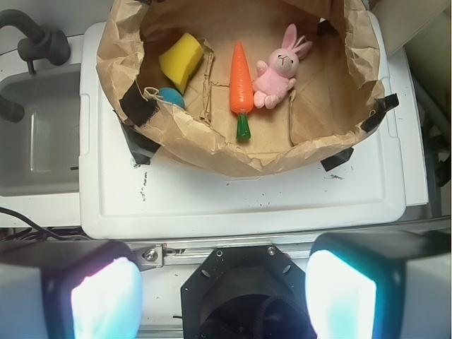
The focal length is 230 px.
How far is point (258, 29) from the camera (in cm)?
30.1
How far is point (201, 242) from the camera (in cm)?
28.0
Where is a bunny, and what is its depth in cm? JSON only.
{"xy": [279, 73], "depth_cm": 26.6}
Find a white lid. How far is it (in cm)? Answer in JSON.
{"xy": [247, 193], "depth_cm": 28.5}
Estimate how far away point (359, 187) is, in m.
0.284
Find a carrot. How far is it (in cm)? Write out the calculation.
Location: (241, 78)
Endpoints: (241, 44), (241, 141)
Span in pixels = 141 − 44 = 97 px
True span ≈ 12.5 cm
Depth = focal length × true span / span in pixels = 230 × 12.5 / 97 = 29.6 cm
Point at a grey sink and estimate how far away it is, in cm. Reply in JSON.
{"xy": [35, 141], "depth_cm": 33.6}
